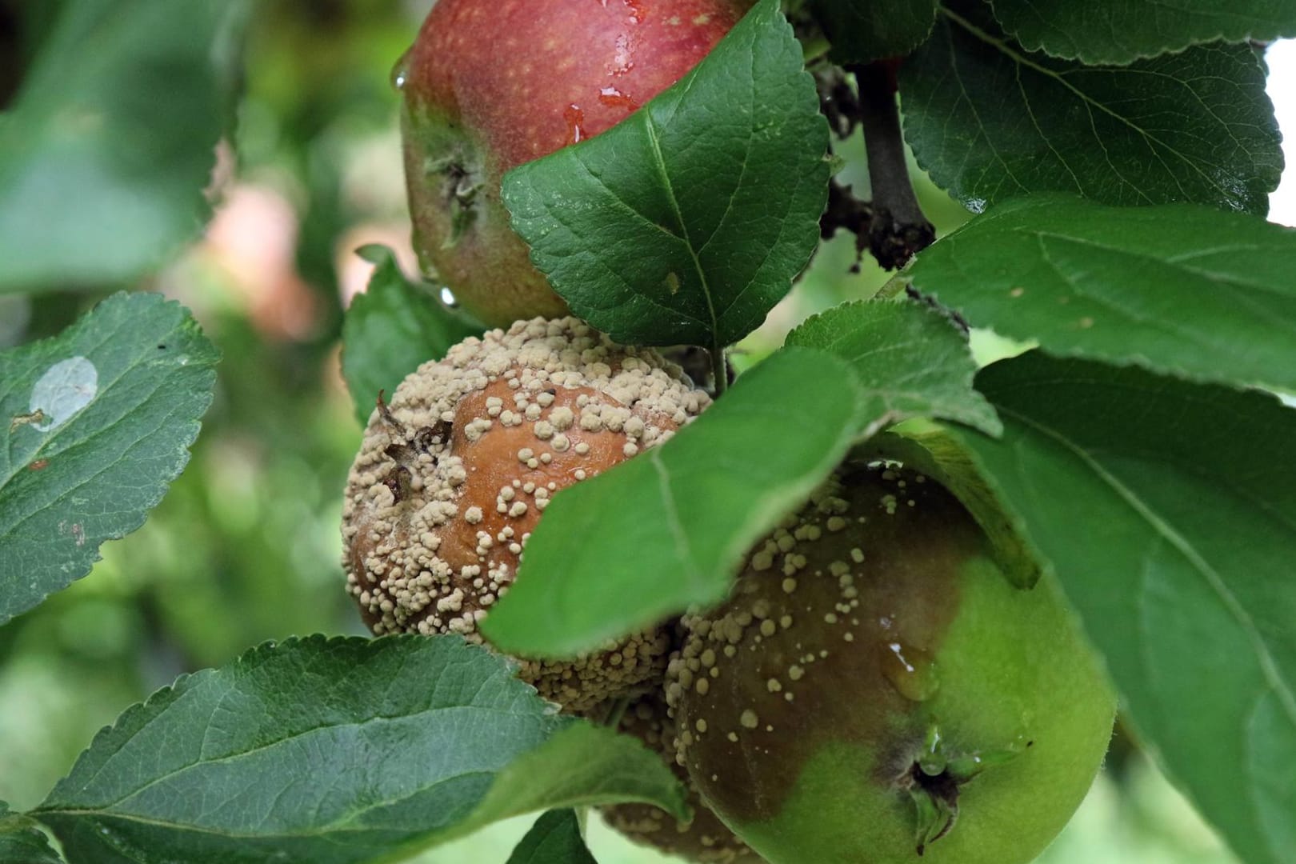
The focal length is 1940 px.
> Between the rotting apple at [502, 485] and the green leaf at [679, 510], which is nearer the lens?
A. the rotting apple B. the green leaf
B
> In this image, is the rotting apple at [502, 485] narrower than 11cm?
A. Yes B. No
A
